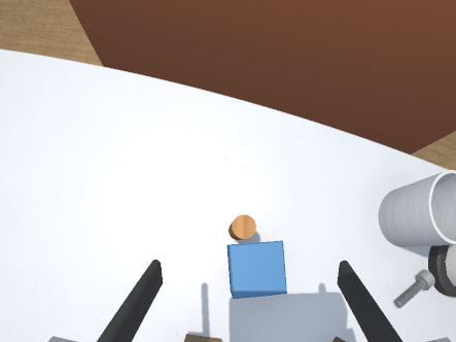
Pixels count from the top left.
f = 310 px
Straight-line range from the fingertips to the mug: 18.3 centimeters.
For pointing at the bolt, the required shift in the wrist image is down.
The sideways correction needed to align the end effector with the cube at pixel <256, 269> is 0.5 centimeters to the right.
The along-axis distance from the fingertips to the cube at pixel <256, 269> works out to 9.8 centimeters.
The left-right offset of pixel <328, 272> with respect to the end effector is 8.0 centimeters to the right.
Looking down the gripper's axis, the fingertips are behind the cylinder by 9.3 centimeters.
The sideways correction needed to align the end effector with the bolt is 18.7 centimeters to the right.
